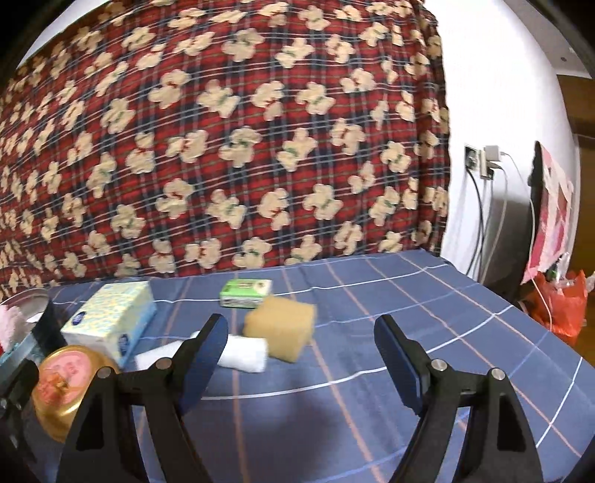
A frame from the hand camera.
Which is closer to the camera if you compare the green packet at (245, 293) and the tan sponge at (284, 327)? tan sponge
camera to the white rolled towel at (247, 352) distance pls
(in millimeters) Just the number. 200
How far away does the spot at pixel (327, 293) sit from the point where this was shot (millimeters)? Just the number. 356
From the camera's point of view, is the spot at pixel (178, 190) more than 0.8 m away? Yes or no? No
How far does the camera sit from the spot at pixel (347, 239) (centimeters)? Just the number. 48
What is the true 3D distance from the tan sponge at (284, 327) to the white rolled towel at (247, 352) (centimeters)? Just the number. 4
